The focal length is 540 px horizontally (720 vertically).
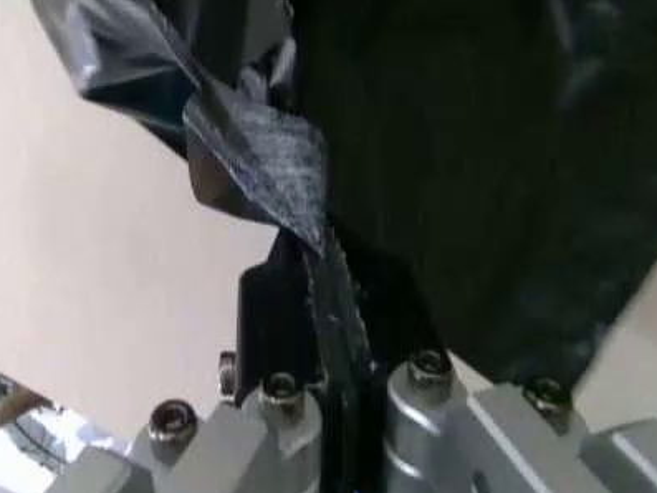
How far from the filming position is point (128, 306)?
0.489 metres

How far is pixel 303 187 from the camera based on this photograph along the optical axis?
0.123 m

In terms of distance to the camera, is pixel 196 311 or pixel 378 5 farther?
pixel 196 311

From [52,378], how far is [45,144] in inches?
9.98

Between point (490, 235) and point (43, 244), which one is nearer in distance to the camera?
point (490, 235)

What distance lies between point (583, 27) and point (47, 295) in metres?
0.467

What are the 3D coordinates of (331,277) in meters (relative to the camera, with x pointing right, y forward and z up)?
(0.000, 0.118, -0.005)

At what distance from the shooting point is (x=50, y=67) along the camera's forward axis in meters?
0.362

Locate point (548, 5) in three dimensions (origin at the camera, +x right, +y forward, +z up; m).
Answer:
(0.114, 0.302, 0.095)

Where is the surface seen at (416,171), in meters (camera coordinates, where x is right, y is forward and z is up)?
(0.050, 0.328, 0.033)

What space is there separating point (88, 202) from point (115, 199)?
0.025 m

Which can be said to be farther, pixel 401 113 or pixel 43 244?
pixel 43 244

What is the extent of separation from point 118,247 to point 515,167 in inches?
12.43

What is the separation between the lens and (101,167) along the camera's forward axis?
1.336 feet

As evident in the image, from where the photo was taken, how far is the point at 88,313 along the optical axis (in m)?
0.501

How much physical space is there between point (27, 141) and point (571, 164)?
0.386 metres

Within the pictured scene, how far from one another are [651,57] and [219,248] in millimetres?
301

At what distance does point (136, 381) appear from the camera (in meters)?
0.549

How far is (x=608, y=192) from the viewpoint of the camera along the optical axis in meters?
0.344

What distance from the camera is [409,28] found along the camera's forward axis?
11.51 inches

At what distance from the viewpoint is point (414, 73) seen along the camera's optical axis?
30.5 centimetres
